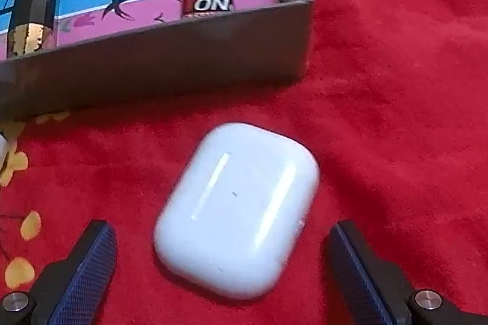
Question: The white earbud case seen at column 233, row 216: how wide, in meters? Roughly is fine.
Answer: 0.04 m.

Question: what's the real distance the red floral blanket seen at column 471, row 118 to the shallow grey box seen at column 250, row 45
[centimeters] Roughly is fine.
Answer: 9 cm.

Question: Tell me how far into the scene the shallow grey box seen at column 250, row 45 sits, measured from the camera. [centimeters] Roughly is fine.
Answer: 13 cm.

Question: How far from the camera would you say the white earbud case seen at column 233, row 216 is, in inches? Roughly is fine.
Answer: 4 in.

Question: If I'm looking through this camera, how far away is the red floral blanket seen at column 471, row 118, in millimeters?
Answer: 127 mm.

